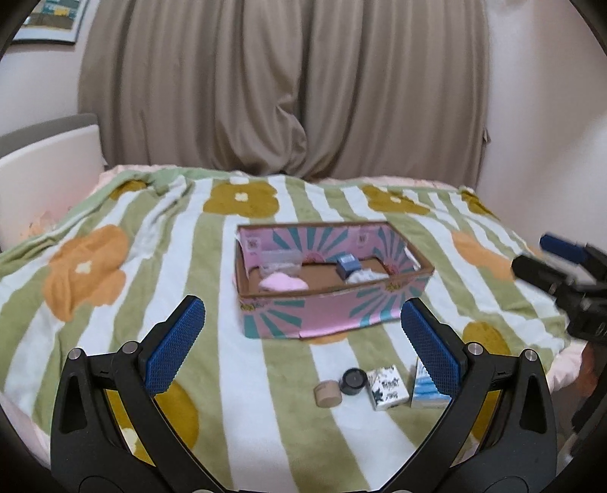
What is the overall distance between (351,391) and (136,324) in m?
0.35

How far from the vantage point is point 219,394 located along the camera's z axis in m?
0.23

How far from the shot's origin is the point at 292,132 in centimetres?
90.3

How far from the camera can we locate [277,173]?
3.195 feet

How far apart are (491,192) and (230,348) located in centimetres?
141.3

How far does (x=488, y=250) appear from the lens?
506mm

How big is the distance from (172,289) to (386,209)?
2.202 feet

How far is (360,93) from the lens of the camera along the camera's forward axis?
910mm

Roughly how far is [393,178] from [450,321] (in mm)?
840

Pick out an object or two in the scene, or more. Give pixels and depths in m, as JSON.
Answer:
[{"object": "beige curtain", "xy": [285, 94], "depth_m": 0.838}, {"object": "blanket", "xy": [113, 265], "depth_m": 0.399}]

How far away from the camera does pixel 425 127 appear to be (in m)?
1.03

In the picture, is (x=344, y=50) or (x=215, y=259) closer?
(x=215, y=259)

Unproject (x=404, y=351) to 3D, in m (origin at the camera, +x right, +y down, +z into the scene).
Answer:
(0.167, 0.196, 0.323)

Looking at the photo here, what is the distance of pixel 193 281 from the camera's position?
41.3cm

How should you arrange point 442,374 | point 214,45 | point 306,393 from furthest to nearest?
point 214,45, point 306,393, point 442,374

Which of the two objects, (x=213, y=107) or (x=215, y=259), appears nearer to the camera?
(x=215, y=259)

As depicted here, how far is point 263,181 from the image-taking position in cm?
86.6

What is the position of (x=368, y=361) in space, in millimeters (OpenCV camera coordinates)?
(100, 197, 309)
